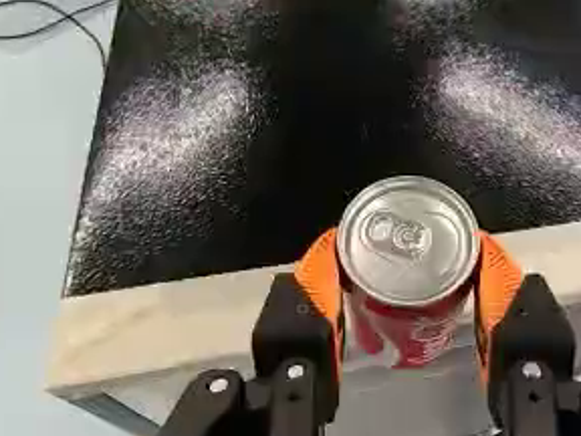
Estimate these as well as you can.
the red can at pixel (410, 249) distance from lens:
7.1 inches
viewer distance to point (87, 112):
58.3 inches
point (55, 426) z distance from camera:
41.6 inches
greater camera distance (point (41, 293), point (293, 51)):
Point (41, 293)
